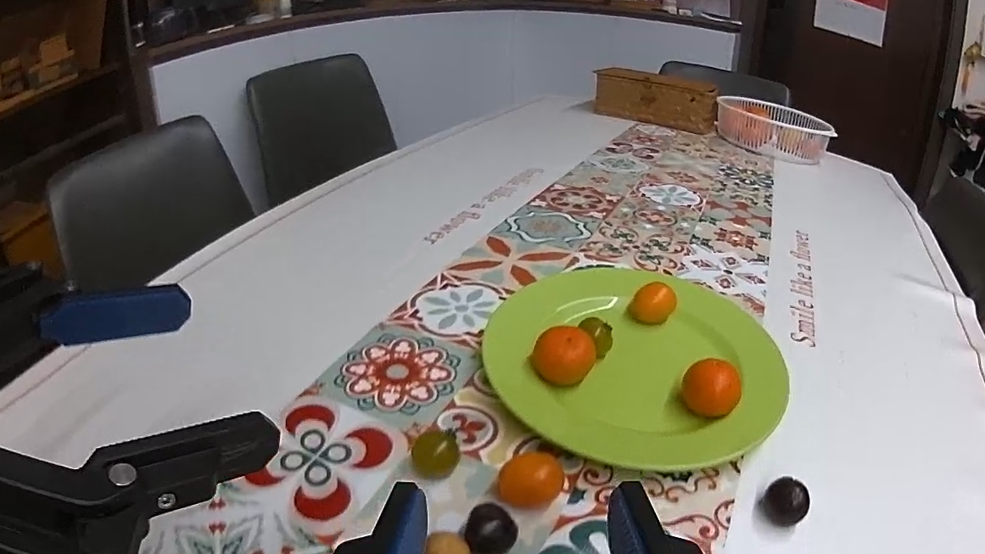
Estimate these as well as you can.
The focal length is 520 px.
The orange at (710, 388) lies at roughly 311 mm from the camera.
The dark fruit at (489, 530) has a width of 26 mm.
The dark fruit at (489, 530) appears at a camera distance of 244 mm.
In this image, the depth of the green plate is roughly 329 mm.
